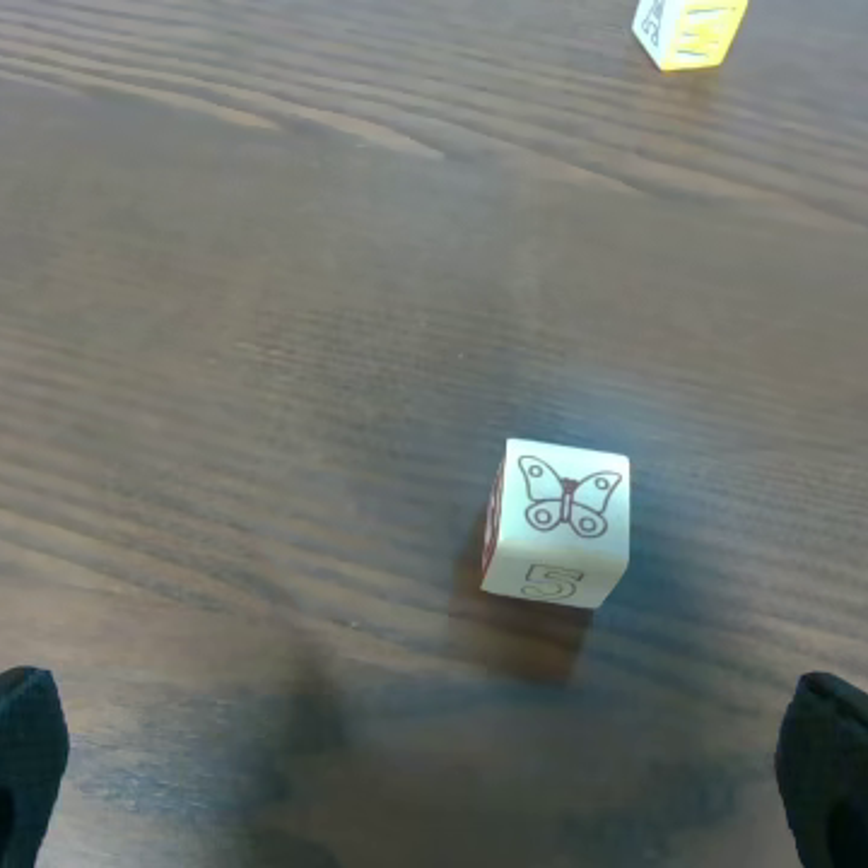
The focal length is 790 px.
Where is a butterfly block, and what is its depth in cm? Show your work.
Position in the image: (558, 514)
Opposite edges: (546, 602), (570, 450)
Apparent size = √((570 - 546)² + (602 - 450)²) = 154 px
True size ≈ 3.8 cm
Distance = focal length × true size / apparent size = 790 × 3.8 / 154 = 19.5 cm
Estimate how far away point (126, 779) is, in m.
0.17
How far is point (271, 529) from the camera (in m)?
0.21
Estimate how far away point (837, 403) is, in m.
0.24
